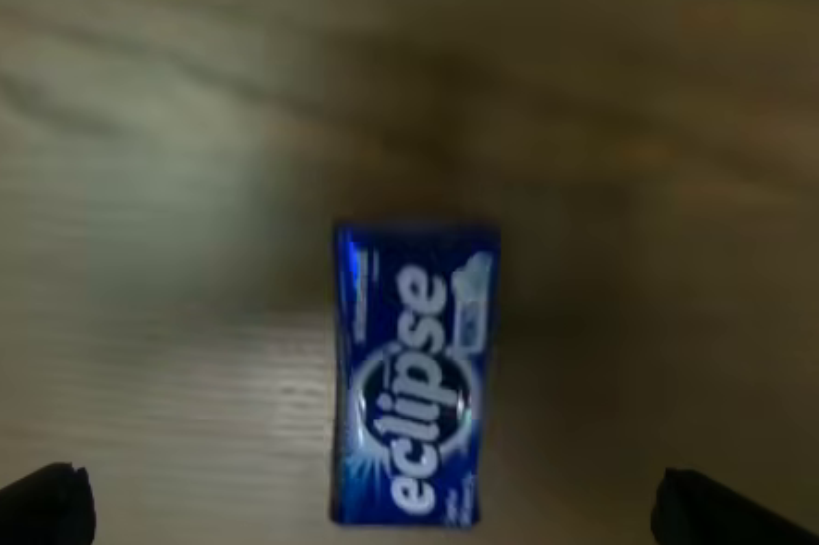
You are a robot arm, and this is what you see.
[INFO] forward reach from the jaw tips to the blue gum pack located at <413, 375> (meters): 0.044
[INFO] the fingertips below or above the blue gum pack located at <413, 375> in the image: below
